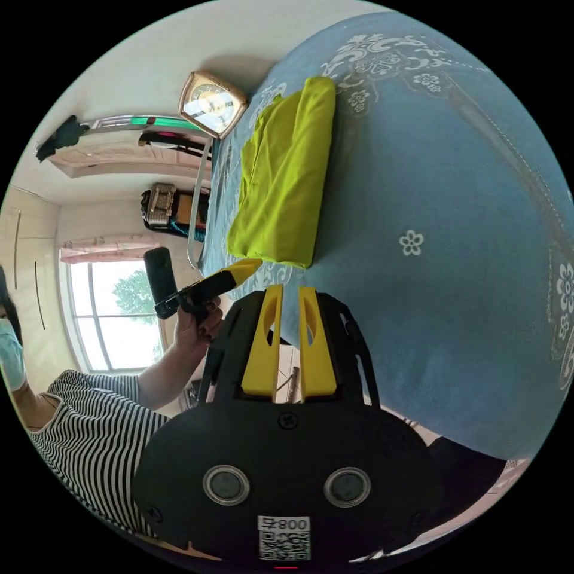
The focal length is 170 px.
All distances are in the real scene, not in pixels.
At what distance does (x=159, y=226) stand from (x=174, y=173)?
30.86 inches

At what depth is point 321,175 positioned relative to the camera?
0.589ft

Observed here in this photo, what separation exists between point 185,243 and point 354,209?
3233 millimetres

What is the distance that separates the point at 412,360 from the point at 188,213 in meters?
2.70

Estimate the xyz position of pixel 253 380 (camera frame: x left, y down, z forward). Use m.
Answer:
(0.015, 0.036, 0.063)

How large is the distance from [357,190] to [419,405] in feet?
0.79

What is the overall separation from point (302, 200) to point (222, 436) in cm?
22.6

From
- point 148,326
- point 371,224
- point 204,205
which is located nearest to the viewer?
point 371,224

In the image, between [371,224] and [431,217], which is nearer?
[431,217]

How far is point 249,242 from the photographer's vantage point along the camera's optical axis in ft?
1.13

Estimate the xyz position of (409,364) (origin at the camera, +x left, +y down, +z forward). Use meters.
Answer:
(-0.113, 0.067, 0.124)

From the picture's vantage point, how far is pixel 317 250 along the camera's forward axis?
0.22 m

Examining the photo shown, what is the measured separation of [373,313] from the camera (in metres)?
0.16

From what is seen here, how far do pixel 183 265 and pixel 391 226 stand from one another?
3.30 m

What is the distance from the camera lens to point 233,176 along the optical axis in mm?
538

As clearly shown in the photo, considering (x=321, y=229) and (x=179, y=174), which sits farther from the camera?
(x=179, y=174)

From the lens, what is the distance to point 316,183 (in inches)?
7.25

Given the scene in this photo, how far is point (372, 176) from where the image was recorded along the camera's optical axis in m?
0.15

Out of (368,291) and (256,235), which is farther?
(256,235)

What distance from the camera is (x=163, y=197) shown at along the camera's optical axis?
1.59 metres

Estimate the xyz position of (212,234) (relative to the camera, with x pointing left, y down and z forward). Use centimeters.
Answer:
(37.7, -28.6, 74.7)

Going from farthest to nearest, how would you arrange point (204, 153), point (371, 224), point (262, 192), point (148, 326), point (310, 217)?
point (148, 326), point (204, 153), point (262, 192), point (310, 217), point (371, 224)

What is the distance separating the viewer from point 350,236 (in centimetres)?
18.0
